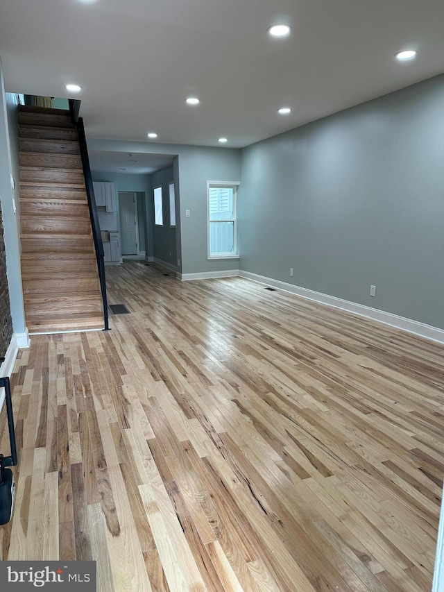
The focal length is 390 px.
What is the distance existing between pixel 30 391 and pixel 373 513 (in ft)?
7.71

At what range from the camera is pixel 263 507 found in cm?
171

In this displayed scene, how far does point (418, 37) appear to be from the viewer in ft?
9.49

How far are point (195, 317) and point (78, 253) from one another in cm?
173

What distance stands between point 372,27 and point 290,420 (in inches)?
109

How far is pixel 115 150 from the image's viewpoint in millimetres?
6859

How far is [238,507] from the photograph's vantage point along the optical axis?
5.59 ft

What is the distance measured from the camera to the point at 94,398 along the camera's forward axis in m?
2.73

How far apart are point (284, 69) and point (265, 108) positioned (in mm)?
1377

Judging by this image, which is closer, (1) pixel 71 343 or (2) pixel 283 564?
(2) pixel 283 564

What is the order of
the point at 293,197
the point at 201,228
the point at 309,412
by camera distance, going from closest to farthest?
the point at 309,412
the point at 293,197
the point at 201,228

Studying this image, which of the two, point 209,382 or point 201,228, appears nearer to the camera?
point 209,382

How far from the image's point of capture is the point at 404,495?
5.86ft

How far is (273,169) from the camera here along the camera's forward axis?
6668mm

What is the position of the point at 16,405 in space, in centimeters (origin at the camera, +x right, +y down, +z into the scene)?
(-137, 73, 260)

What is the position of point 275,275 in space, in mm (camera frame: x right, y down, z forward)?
(956, -358, 6910)

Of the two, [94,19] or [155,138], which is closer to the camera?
[94,19]

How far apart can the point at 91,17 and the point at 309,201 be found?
153 inches

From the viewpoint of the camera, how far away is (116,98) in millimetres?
4406

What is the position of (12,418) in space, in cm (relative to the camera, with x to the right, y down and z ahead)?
(-55, 32, 102)

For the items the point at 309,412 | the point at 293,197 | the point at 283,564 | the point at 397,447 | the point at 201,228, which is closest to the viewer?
the point at 283,564

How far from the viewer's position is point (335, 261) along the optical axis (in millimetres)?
5359

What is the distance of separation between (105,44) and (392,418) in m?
3.43
